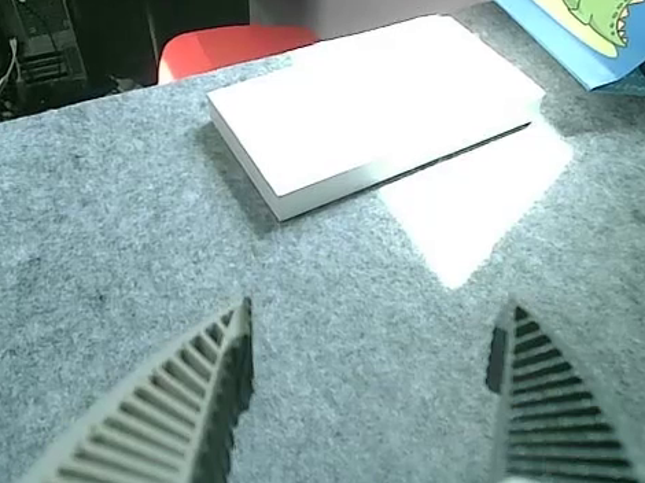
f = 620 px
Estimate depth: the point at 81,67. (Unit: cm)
~142.4 cm
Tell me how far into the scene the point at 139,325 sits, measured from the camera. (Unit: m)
~0.302 m
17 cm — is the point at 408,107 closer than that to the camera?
no
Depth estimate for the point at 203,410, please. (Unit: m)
~0.099 m
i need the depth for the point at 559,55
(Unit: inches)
~15.7 in
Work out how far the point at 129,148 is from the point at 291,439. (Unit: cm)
~21.1 cm
